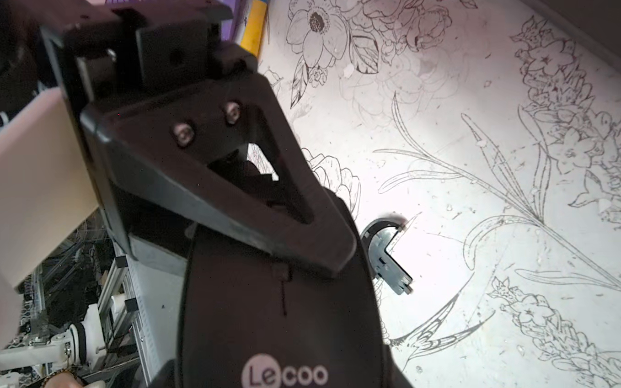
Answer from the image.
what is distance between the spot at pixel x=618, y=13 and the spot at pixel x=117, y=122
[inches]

9.5 inches.

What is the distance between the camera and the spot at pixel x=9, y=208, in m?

0.084 meters.

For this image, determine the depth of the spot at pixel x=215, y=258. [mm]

92 millimeters.

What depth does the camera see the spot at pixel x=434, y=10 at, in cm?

24.5 centimeters.

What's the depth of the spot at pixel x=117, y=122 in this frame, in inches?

3.4 inches.

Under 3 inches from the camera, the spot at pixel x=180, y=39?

No.

